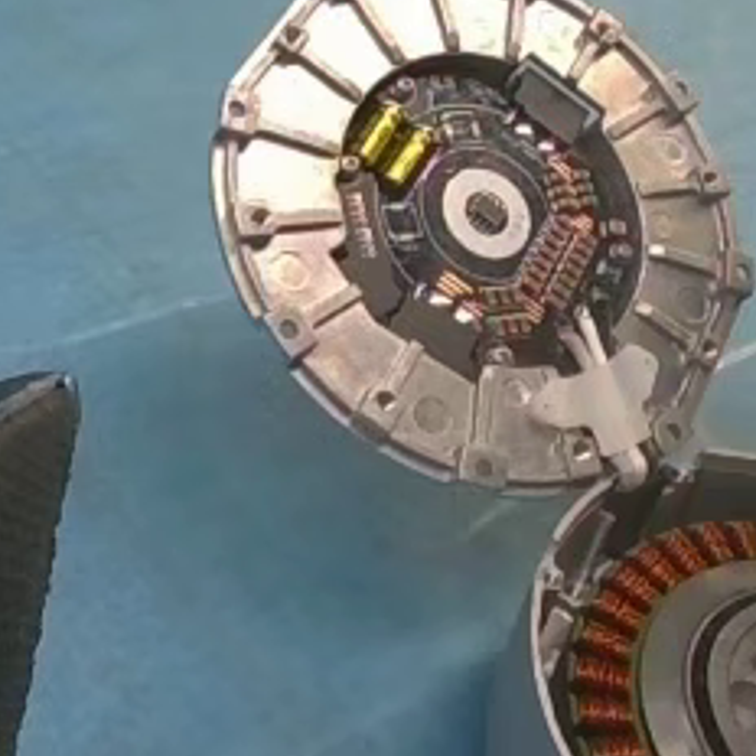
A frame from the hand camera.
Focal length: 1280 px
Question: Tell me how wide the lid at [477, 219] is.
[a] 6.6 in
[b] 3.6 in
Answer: [b] 3.6 in

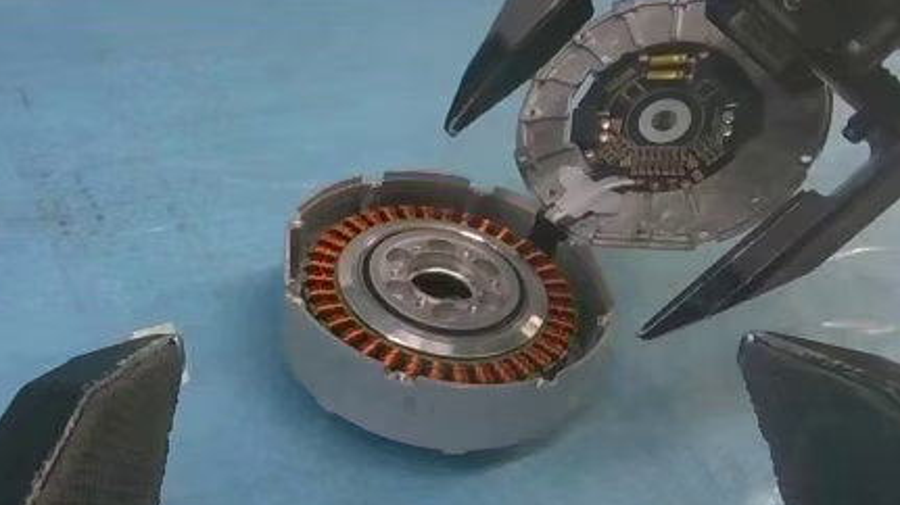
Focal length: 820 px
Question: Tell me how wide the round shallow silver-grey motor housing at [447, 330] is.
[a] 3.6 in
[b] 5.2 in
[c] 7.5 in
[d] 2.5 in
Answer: [a] 3.6 in

